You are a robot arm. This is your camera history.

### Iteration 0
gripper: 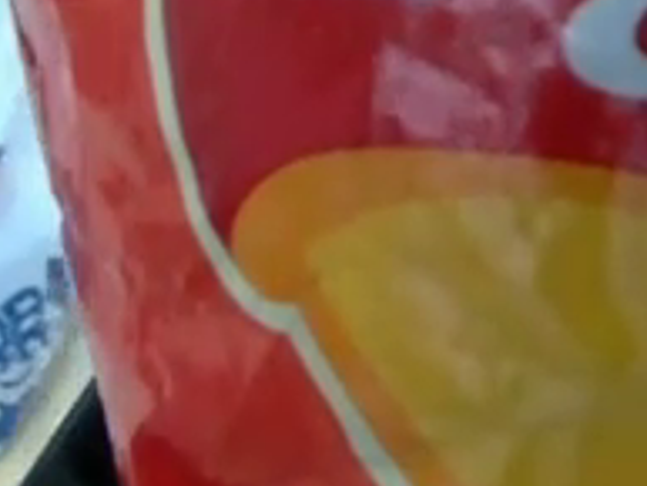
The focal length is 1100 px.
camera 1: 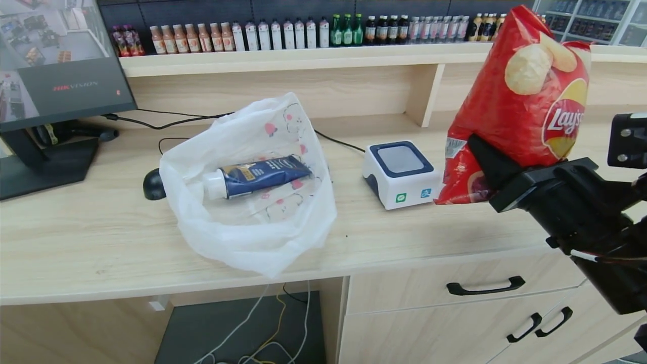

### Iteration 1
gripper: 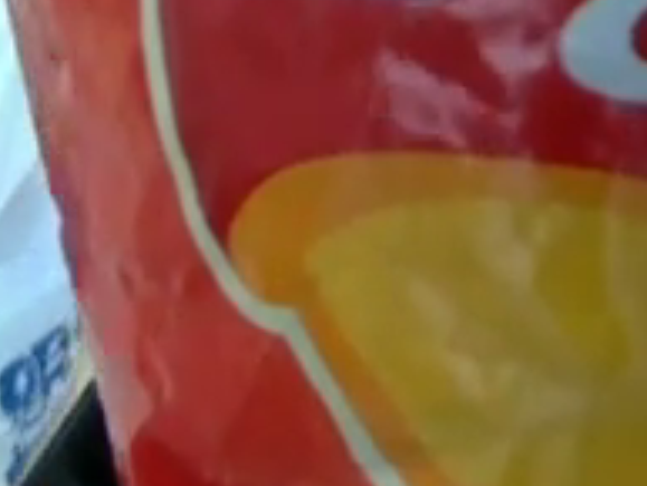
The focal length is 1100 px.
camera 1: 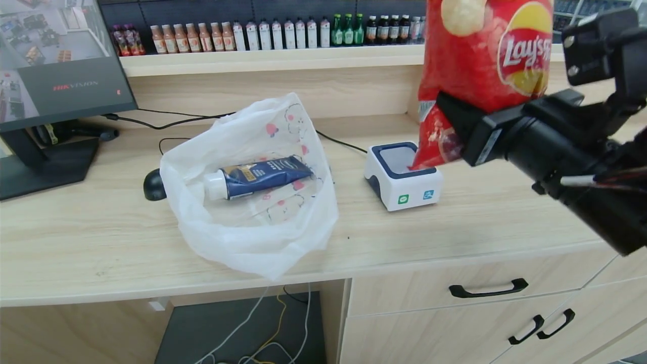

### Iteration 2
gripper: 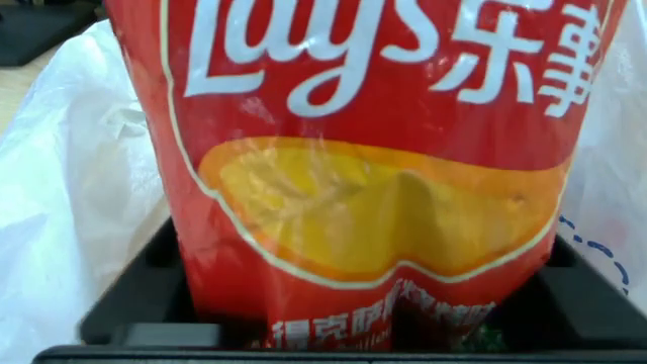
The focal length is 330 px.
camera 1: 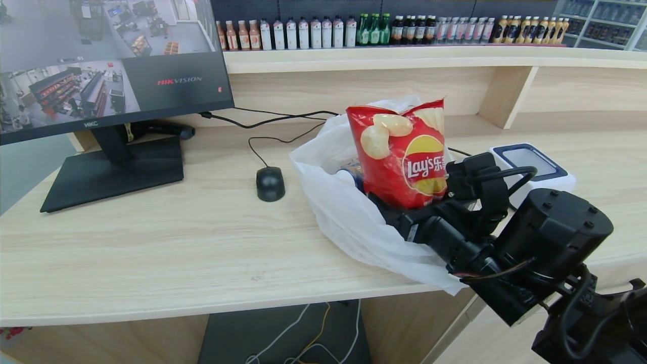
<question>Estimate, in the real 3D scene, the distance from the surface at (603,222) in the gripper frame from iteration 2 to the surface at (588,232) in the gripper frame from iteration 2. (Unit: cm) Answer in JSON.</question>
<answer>{"estimate_cm": 0.6}</answer>
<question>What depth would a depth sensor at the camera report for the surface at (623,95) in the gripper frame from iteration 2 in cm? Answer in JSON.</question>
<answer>{"estimate_cm": 12.3}</answer>
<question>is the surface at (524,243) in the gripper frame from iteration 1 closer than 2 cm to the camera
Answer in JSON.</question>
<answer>{"estimate": false}</answer>
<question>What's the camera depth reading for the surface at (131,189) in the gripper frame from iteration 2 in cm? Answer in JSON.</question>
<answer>{"estimate_cm": 15.2}</answer>
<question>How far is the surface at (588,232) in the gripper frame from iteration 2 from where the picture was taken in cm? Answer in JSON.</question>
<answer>{"estimate_cm": 13.0}</answer>
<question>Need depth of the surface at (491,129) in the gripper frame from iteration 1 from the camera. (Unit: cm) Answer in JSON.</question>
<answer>{"estimate_cm": 5.3}</answer>
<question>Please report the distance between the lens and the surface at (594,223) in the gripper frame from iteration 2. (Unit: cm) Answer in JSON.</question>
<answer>{"estimate_cm": 12.8}</answer>
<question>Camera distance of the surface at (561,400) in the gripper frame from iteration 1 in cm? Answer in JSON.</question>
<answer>{"estimate_cm": 5.6}</answer>
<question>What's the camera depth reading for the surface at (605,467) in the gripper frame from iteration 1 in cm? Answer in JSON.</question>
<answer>{"estimate_cm": 5.6}</answer>
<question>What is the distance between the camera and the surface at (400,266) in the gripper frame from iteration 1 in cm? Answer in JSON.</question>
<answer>{"estimate_cm": 5.7}</answer>
